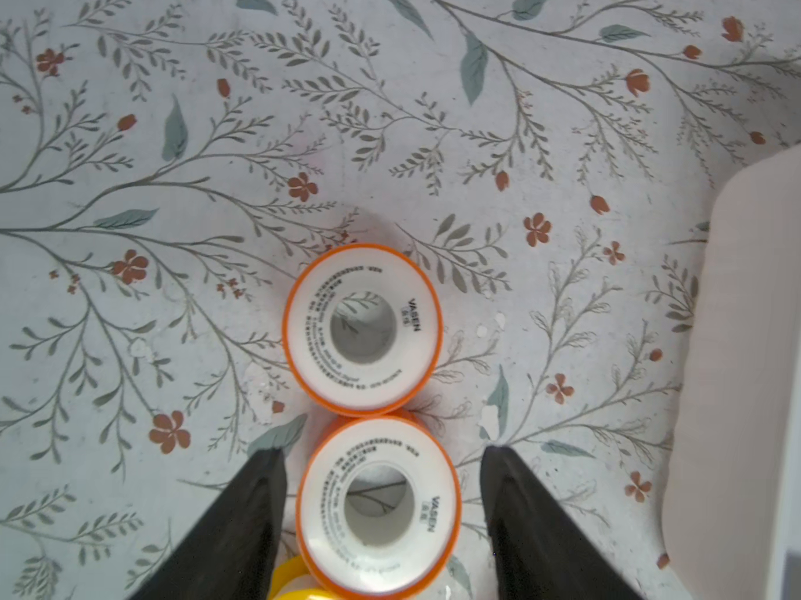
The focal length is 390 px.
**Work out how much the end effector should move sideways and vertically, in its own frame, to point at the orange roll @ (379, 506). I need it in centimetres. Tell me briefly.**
Shift 0.8 cm left and 9.9 cm down.

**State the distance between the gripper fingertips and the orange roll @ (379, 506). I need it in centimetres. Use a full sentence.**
The straight-line distance between the gripper tips and the orange roll @ (379, 506) is 11.2 cm.

